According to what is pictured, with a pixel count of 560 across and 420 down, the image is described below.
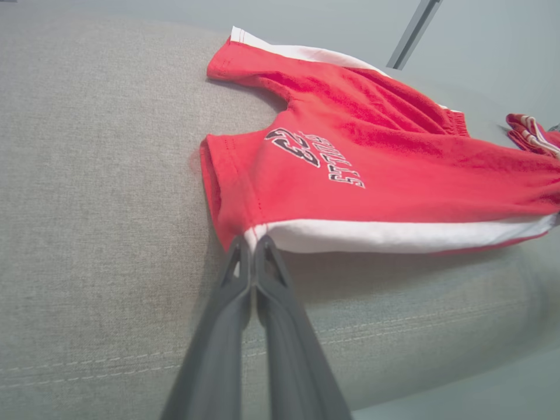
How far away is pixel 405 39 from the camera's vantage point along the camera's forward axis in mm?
860

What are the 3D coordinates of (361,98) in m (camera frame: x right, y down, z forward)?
(0.087, -0.119, 0.316)

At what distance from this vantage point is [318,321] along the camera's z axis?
175 millimetres

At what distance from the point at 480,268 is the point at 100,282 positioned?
0.286 metres

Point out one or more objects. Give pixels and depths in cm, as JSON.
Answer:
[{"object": "garment", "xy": [380, 169], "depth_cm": 20.9}]

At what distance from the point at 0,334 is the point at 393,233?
7.62 inches

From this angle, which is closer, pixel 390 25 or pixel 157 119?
pixel 157 119

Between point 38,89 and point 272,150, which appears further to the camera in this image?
point 38,89

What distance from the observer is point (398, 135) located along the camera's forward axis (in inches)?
9.98

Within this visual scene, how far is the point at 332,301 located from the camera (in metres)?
0.185

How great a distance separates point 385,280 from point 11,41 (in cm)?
38.8

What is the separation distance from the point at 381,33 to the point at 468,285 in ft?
2.689

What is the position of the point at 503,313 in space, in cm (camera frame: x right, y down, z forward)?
(18.2, 8.5, 23.9)

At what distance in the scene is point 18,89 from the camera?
0.199 m

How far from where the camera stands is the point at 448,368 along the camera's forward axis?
8.91 inches

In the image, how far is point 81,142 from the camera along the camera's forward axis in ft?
0.602

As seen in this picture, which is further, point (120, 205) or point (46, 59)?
point (46, 59)

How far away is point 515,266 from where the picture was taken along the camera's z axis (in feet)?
0.880
